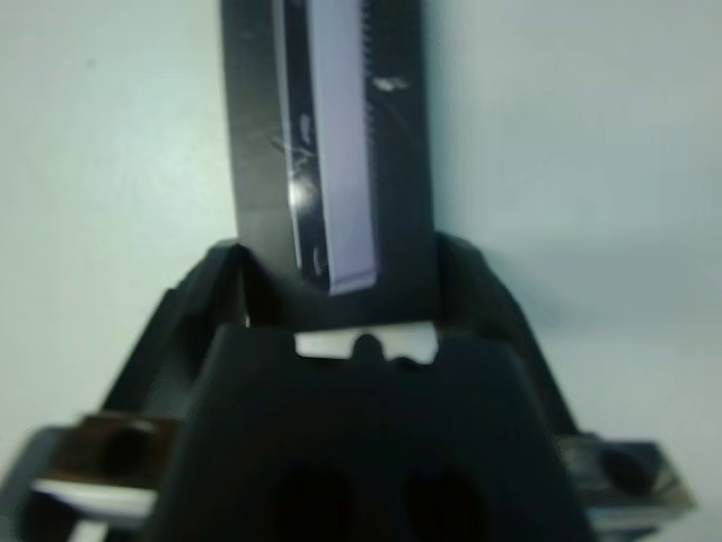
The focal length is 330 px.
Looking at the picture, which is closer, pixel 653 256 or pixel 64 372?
pixel 653 256

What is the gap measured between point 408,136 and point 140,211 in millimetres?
97

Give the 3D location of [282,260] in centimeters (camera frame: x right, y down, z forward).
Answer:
(-1.8, -0.4, 10.0)

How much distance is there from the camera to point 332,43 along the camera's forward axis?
0.094 metres

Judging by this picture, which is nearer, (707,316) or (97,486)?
(97,486)

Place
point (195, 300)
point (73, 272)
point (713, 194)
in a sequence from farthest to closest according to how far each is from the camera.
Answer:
point (73, 272)
point (713, 194)
point (195, 300)

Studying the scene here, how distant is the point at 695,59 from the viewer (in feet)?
0.310

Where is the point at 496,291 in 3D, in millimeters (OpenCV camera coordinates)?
(39, 5, 84)

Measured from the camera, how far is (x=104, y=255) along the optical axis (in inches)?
4.94

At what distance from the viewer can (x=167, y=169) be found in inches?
4.62

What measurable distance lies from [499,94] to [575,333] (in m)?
0.081

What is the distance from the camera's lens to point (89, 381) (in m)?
0.136

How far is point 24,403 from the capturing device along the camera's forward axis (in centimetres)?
14.2

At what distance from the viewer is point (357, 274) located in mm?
98

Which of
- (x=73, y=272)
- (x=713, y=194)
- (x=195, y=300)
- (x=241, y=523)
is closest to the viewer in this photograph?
(x=241, y=523)

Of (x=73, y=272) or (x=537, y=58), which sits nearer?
(x=537, y=58)

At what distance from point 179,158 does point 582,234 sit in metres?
0.136

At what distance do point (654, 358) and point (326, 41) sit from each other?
145 millimetres

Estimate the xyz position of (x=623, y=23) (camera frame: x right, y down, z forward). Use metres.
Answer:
(0.085, -0.075, 0.096)

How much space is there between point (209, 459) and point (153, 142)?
113 millimetres

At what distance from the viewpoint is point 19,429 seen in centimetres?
14.5

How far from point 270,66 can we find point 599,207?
0.109m

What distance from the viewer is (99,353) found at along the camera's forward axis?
0.133m
